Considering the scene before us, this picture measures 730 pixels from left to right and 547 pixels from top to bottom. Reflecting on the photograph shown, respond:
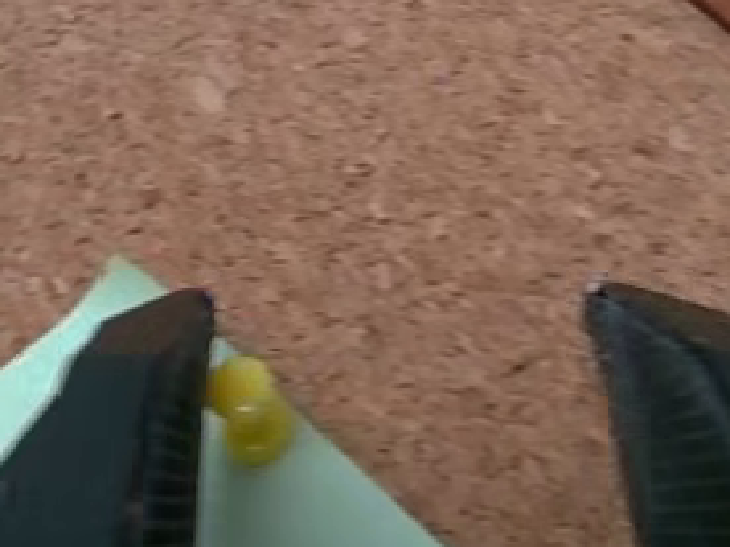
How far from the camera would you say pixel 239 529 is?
0.342 feet

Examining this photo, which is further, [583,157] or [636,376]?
[583,157]

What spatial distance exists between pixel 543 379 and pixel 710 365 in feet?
0.099

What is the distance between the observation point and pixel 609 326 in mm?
108

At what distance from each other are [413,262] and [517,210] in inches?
0.59

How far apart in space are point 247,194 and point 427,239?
0.90 inches

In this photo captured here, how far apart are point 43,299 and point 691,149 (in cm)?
8.2

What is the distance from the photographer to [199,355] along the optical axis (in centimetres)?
10.3

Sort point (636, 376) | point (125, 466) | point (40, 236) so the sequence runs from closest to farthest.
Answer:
point (125, 466) → point (636, 376) → point (40, 236)

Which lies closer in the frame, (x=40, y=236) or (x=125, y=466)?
(x=125, y=466)

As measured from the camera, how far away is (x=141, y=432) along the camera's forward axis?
0.266 ft

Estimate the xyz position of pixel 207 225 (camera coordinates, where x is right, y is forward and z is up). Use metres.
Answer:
(-0.019, 0.124, 0.006)

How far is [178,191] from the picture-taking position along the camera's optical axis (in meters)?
0.126

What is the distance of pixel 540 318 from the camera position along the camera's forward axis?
0.119 meters

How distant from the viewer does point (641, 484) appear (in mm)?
101

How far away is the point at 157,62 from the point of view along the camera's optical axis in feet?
0.451

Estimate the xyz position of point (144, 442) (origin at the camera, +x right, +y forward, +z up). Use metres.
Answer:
(-0.017, 0.080, -0.013)

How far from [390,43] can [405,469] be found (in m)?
0.061

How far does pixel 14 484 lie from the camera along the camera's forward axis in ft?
0.247

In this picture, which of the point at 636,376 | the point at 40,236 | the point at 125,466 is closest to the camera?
the point at 125,466

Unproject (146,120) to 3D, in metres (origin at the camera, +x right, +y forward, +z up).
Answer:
(-0.028, 0.132, 0.020)

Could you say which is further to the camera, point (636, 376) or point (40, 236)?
point (40, 236)

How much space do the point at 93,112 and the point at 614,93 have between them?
68 millimetres
